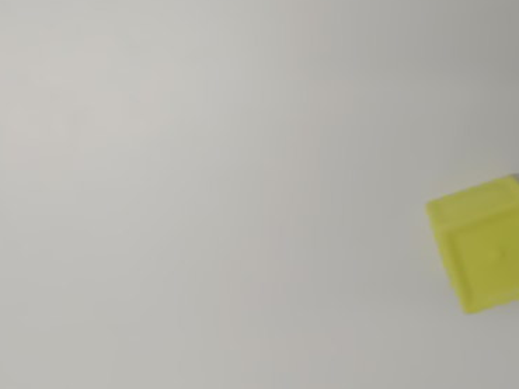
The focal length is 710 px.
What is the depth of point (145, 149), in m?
0.419
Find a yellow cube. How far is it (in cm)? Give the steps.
Pixel: (488, 228)
Opposite edges: (474, 186), (511, 300)
Span in the image = sqrt((511 - 474)**2 + (300 - 186)**2) = 120 px
Real span ~ 7.0 cm
Distance = focal length * real span / span in the image = 710 * 7.0 / 120 = 41.4 cm
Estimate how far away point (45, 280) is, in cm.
44.3
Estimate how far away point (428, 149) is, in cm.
41.8
